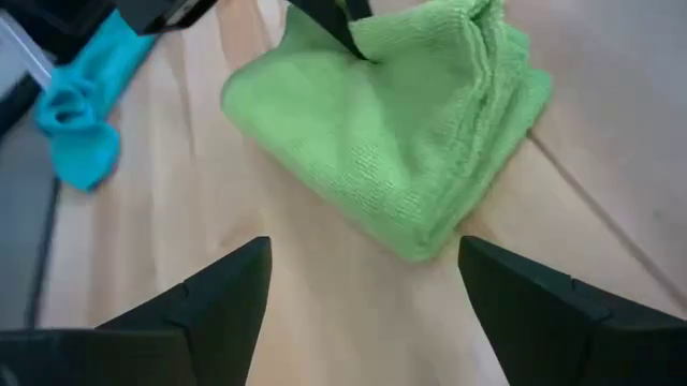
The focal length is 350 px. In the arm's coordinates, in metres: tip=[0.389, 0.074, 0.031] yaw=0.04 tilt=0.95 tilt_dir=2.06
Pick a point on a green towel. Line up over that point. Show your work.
Green towel: pixel (403, 151)
Going straight down, the gripper lands at: (423, 278)
Error right in the image ≈ 0.000 m
Error up in the image ≈ 0.054 m
Image right, in the arm's axes = (cos(yaw), sin(yaw)) = (cos(0.04), sin(0.04)) = (0.999, 0.040)
Image up, in the arm's axes = (-sin(yaw), cos(yaw)) = (-0.040, 0.999)
Move = error right × image right + error up × image up = 0.000 × (0.999, 0.040) + 0.054 × (-0.040, 0.999) = (-0.002, 0.054) m
Target = tip + move = (0.389, 0.074) + (-0.002, 0.054) = (0.387, 0.128) m
Distance to move = √((-0.002)² + 0.054²) = 0.054 m
Lined up already (within 0.02 m)? 0.054 ≥ 0.02, so no
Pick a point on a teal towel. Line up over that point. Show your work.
Teal towel: pixel (81, 107)
Going straight down, the gripper lands at: (423, 278)
Error right in the image ≈ -0.327 m
Error up in the image ≈ 0.200 m
Image right, in the arm's axes = (cos(yaw), sin(yaw)) = (cos(0.04), sin(0.04)) = (0.999, 0.040)
Image up, in the arm's axes = (-sin(yaw), cos(yaw)) = (-0.040, 0.999)
Move = error right × image right + error up × image up = -0.327 × (0.999, 0.040) + 0.200 × (-0.040, 0.999) = (-0.335, 0.187) m
Target = tip + move = (0.389, 0.074) + (-0.335, 0.187) = (0.054, 0.261) m
Distance to move = √((-0.335)² + 0.187²) = 0.384 m
Lined up already (within 0.02 m)? 0.384 ≥ 0.02, so no
